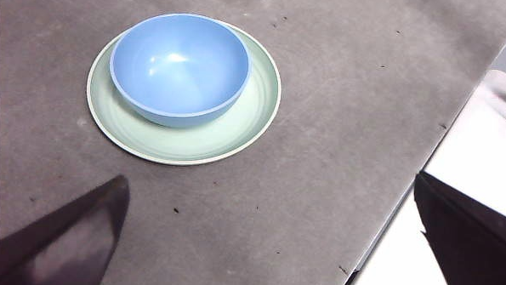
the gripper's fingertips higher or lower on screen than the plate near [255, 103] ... lower
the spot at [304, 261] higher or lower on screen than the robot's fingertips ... lower
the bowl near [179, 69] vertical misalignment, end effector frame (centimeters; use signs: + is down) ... 6.0
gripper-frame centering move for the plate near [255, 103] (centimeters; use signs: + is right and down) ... -2.1, 9.2
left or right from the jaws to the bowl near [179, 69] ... left
